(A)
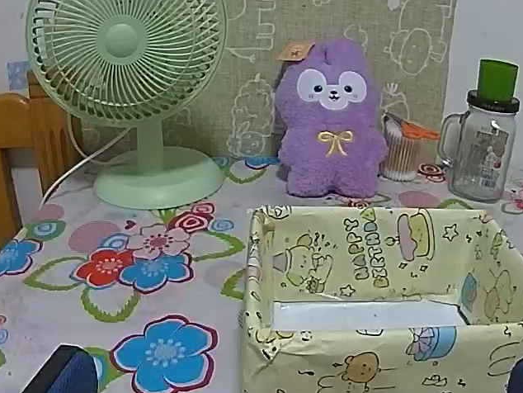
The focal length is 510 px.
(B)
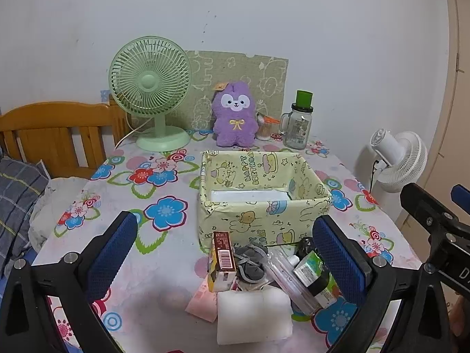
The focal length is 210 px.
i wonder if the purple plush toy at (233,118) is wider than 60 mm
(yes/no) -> yes
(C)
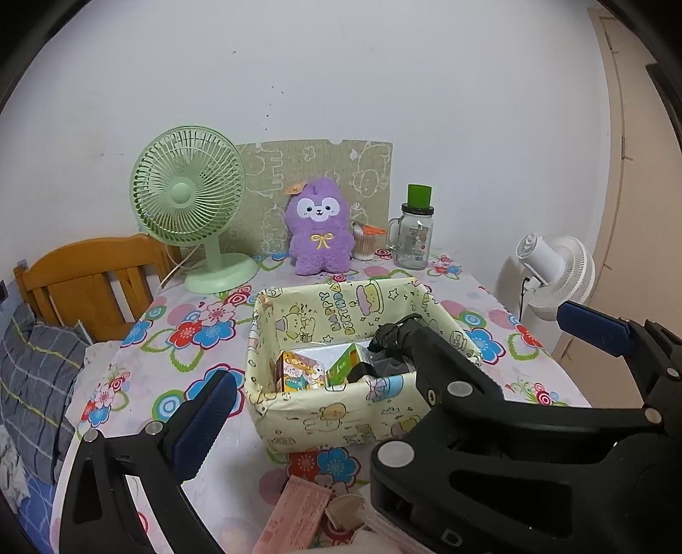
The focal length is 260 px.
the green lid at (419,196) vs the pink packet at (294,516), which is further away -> the green lid
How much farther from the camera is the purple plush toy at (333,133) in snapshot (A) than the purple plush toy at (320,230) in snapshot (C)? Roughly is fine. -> 109 mm
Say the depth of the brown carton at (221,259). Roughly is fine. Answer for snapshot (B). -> about 225 mm
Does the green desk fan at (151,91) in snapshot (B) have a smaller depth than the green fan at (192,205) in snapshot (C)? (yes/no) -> no
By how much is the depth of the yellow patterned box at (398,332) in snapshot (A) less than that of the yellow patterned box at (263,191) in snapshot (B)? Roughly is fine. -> 169 mm
